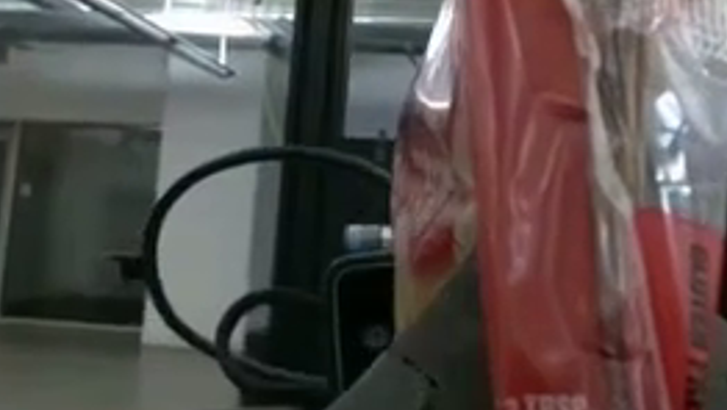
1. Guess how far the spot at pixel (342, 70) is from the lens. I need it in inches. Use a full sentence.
From the viewpoint of this photo, the spot at pixel (342, 70) is 25.5 inches away.
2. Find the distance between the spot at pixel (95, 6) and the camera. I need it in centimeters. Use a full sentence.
The camera is separated from the spot at pixel (95, 6) by 493.4 centimeters.
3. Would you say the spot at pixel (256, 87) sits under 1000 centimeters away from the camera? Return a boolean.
True
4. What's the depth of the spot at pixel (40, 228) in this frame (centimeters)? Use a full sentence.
From where the picture was taken, the spot at pixel (40, 228) is about 505.1 centimeters away.
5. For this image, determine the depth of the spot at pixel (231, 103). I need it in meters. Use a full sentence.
Looking through the camera, the spot at pixel (231, 103) is about 5.035 meters away.
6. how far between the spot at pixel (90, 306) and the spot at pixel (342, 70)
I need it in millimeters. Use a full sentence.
The segment joining the spot at pixel (90, 306) and the spot at pixel (342, 70) has a length of 4652 millimeters.
